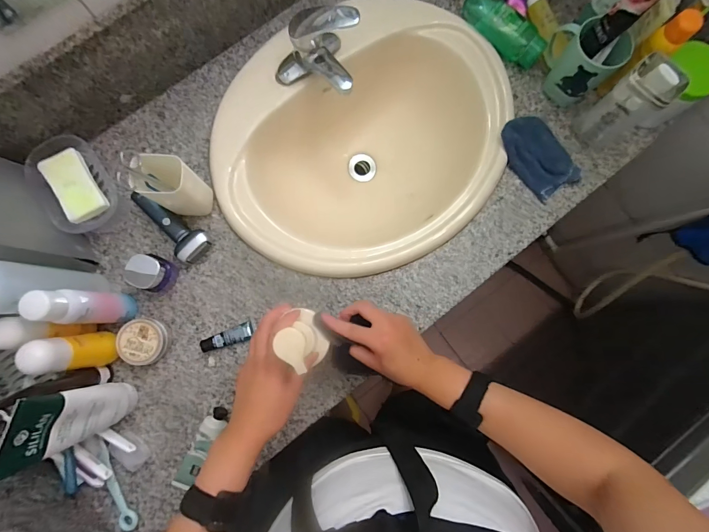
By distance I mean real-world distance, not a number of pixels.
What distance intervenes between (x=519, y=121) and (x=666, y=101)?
18.9 cm

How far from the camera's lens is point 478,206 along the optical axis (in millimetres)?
610

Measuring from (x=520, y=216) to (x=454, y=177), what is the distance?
0.166 m

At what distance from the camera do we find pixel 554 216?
610mm

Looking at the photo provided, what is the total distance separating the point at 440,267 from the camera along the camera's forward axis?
23.66 inches

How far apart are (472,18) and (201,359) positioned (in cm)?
73.4

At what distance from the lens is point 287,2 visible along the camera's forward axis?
644 millimetres

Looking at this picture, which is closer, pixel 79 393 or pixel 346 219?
pixel 79 393

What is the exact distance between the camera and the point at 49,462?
1.722 ft

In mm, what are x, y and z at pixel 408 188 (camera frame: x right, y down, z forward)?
(116, -163, 773)

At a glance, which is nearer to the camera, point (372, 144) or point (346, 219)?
point (372, 144)

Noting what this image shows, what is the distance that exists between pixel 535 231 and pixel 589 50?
278 millimetres

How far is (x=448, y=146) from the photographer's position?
703 millimetres

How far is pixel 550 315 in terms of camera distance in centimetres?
128.8

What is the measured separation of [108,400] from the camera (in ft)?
1.623

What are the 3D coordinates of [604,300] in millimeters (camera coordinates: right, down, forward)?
(682, 95, 975)

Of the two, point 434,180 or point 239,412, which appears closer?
point 239,412

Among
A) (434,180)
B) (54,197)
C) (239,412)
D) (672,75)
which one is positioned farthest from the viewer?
(434,180)

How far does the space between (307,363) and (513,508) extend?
10.99 inches

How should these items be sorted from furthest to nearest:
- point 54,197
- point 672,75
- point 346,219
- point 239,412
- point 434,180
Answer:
point 346,219 → point 434,180 → point 54,197 → point 672,75 → point 239,412

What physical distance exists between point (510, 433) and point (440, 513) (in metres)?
0.113

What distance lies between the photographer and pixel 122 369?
22.56 inches

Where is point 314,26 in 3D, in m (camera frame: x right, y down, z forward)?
(-0.060, -0.365, 0.563)
